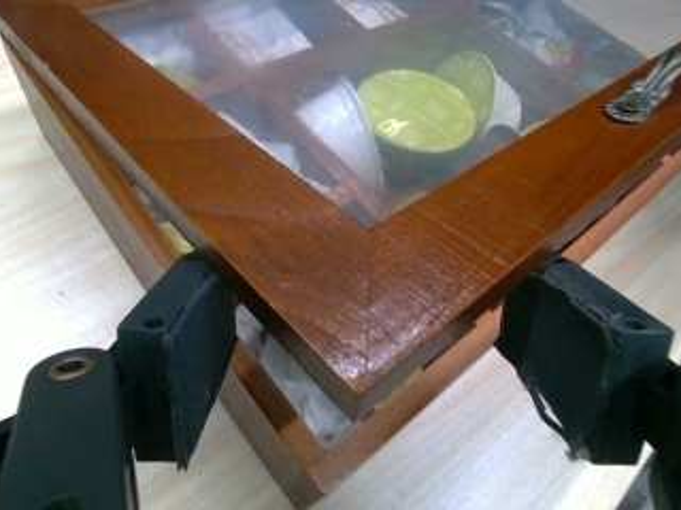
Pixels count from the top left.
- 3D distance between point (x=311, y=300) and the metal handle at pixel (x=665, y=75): 0.111 m
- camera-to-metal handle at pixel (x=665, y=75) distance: 0.117 m
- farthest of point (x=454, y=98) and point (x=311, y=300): Point (x=454, y=98)
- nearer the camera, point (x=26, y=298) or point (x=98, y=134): Point (x=98, y=134)
